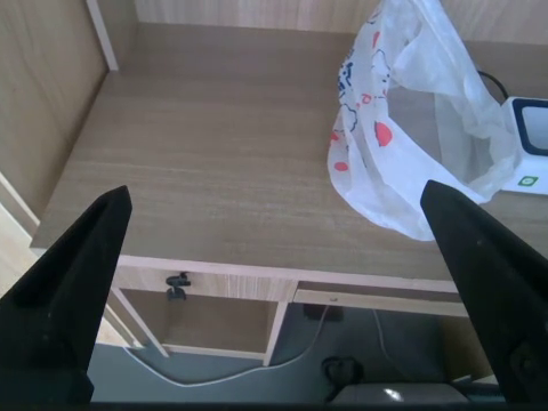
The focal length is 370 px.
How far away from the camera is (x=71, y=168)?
460mm

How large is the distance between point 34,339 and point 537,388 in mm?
99

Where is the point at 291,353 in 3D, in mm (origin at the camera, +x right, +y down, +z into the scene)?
(44, 394, 1017)

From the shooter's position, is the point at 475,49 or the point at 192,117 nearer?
the point at 192,117

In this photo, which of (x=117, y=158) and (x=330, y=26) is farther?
(x=330, y=26)

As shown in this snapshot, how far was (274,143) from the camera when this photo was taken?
516 mm

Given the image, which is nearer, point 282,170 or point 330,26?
point 282,170

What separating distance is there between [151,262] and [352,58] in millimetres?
354

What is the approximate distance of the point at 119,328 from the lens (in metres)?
0.805

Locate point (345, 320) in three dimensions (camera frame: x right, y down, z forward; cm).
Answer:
(19.5, 32.2, 108.6)

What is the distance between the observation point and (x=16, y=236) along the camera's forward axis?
454 mm

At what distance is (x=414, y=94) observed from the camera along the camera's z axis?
0.585 metres

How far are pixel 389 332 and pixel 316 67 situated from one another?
76.9 centimetres

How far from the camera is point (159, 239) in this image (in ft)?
1.362

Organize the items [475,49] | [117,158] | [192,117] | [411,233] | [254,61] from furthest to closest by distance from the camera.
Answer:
1. [475,49]
2. [254,61]
3. [192,117]
4. [117,158]
5. [411,233]

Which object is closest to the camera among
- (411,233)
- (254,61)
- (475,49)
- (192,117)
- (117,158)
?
(411,233)

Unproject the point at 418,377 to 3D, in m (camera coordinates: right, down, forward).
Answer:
(0.368, 0.444, 1.014)

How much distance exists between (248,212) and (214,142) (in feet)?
0.399

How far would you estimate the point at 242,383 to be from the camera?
96.2 cm

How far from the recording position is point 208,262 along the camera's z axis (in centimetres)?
40.4

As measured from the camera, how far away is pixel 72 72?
0.489 meters

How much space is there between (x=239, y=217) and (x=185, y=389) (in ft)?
2.289

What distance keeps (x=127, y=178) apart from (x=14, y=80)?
0.157m
